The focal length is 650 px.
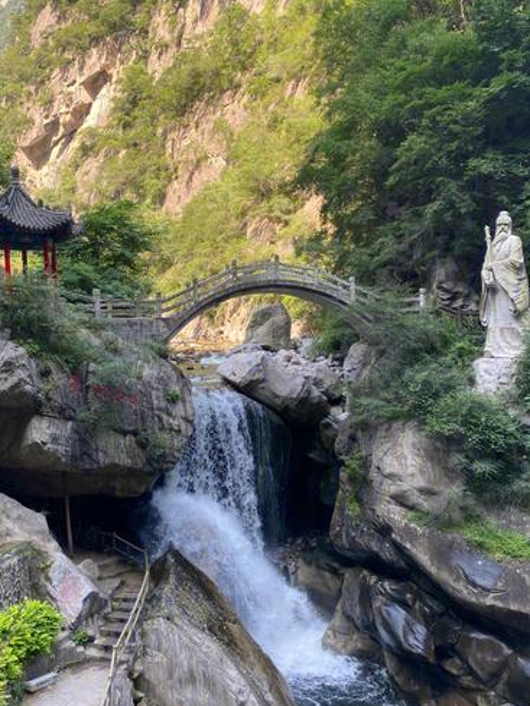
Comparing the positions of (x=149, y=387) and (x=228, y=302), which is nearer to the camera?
(x=149, y=387)

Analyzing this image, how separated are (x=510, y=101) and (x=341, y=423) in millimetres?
10270

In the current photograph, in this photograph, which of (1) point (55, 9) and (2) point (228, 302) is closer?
(2) point (228, 302)

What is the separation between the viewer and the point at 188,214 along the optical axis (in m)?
41.7

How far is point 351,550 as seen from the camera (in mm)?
15973

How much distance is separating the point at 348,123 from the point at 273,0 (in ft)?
91.4

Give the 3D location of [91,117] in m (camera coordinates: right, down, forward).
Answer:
(-15.29, -20.78, 56.07)

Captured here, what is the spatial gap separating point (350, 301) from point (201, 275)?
21027mm

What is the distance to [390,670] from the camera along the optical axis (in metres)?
14.7

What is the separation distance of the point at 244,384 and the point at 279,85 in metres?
28.1

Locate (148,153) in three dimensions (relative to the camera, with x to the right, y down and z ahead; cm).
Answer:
(-901, -1535, 4921)

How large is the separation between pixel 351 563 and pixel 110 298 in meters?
9.37

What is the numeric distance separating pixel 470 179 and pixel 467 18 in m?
6.62

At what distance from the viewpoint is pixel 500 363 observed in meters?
15.4

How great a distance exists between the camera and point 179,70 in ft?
157

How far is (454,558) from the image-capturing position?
527 inches

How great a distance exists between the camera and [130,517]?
17411mm

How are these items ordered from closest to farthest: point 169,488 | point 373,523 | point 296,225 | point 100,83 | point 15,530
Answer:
point 15,530, point 373,523, point 169,488, point 296,225, point 100,83

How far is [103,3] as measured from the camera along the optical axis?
189 feet

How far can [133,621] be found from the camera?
1227 cm

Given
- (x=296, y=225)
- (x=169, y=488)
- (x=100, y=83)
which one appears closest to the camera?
(x=169, y=488)

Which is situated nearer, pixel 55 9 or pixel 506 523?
pixel 506 523

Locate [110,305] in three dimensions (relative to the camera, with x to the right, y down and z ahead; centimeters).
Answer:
(-406, -126, 1697)
